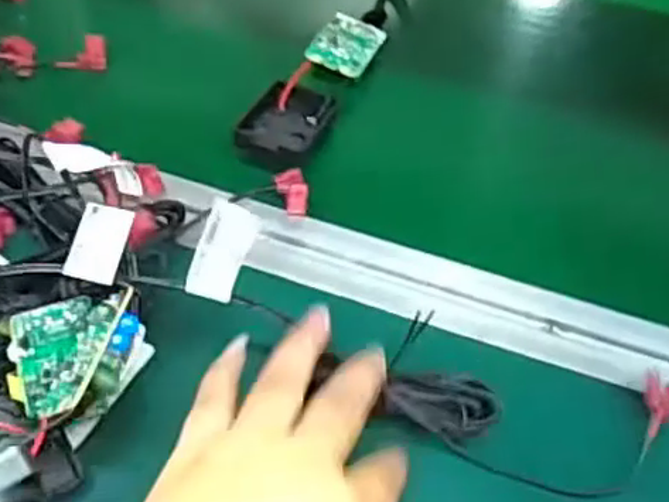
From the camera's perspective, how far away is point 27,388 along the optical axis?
1.088 feet

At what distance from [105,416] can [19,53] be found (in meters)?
0.26

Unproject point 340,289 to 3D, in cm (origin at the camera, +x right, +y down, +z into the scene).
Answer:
(0.3, 1.9, 41.8)

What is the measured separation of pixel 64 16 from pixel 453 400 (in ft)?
2.62

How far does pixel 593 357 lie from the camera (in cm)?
39.8

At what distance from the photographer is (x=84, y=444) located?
1.160ft

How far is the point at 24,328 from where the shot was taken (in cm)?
33.1

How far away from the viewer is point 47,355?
13.31 inches

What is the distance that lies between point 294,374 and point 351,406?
0.02 meters

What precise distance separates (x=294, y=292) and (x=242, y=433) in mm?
136

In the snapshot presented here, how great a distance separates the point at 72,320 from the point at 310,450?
12.0 cm

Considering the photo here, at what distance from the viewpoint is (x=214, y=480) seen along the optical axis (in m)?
0.27

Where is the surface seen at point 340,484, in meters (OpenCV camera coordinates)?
(0.002, 0.076, 0.277)

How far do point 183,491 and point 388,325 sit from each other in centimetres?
16.7

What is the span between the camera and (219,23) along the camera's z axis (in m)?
1.37

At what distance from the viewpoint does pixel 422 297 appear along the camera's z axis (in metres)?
0.42

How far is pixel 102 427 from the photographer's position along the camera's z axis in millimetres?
359

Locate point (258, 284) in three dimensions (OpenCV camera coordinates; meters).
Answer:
(-0.038, 0.017, 0.420)
